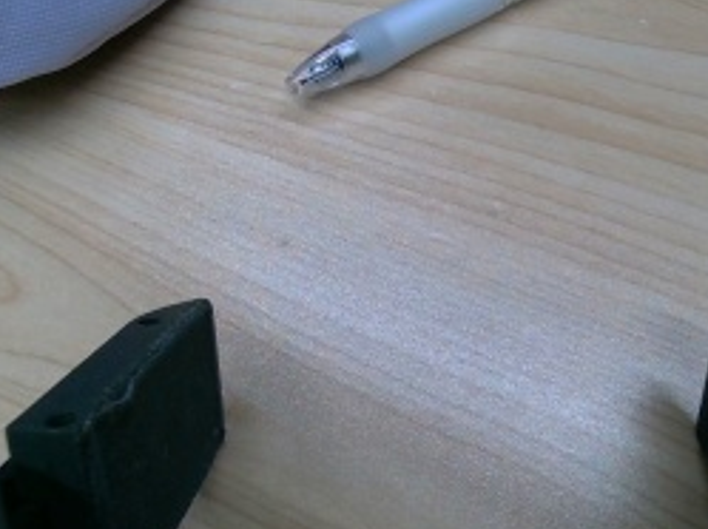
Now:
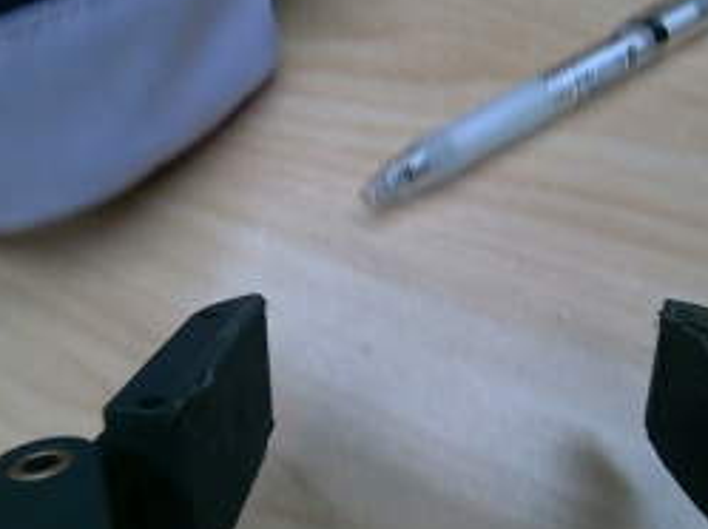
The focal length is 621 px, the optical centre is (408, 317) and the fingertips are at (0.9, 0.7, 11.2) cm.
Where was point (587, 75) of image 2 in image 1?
out of view
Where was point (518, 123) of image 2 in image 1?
[461, 14]
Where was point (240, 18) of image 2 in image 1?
out of view
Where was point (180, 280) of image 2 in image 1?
[95, 172]
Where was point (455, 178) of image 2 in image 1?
[390, 71]
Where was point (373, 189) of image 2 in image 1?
[299, 77]
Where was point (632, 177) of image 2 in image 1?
[582, 71]
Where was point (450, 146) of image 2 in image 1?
[385, 35]
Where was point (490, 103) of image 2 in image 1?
out of view
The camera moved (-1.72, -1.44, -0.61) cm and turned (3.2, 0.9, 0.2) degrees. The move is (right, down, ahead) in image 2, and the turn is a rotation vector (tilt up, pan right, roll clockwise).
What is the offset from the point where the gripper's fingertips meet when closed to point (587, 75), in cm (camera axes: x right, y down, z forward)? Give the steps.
Match in image 1: out of view, so can't triangulate
Depth ≈ 15.9 cm
Right of the camera = (x − centre x) × depth / focal length = (587 − 408) × 15.9 / 621 = 4.6 cm
Down from the camera = (y − centre y) × depth / focal length = (75 − 317) × 15.9 / 621 = -6.2 cm
Offset = (right, down, depth) − fingertips = (4.6, -6.2, 15.9) − (0.9, 0.7, 11.2) = (3.7, -6.9, 4.7) cm
Is that point where the fingertips would close? no
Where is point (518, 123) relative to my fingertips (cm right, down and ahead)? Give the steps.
Match in image 1: (461, 14)
Lens distortion: small
With the camera's turn undone = (461, 14) rotated by (-3.2, -0.9, -0.2) degrees = (449, 56)
Disparity in x = 449 − 518 = -69 px
Pixels from centre = 449 − 408 = 41 px
Depth = (focal length × move right − pixels from centre × move ahead) / disparity = (621 × (-1.72) − 41 × (-0.61)) / (-69) = (-1068.12 − (-25.01)) / (-69) = -1043.11 / (-69) = 15.1 cm
Right of the camera = (x − centre x) × depth / focal length = (518 − 408) × 15.1 / 621 = 2.7 cm
Down from the camera = (y − centre y) × depth / focal length = (123 − 317) × 15.1 / 621 = -4.7 cm
Offset = (right, down, depth) − fingertips = (2.7, -4.7, 15.1) − (0.9, 0.7, 11.2) = (1.8, -5.4, 3.9) cm
Is that point where the fingertips would close? no
